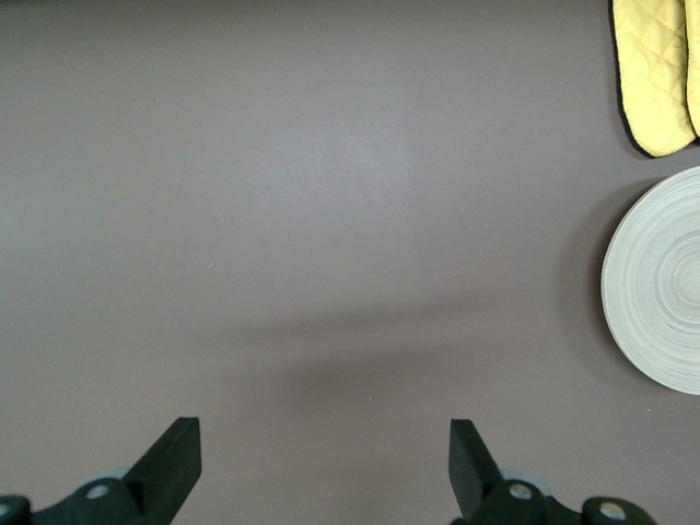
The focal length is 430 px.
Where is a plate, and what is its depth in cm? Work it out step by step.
Location: (650, 283)
Endpoints: (650, 189), (650, 376)
Apparent size = 376 − 189 = 187 px
True size ≈ 24.7 cm
Depth = focal length × true size ÷ apparent size = 430 × 24.7 ÷ 187 = 56.8 cm
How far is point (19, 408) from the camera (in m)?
0.569
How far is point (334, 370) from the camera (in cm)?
57.0
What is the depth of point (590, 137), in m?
0.542
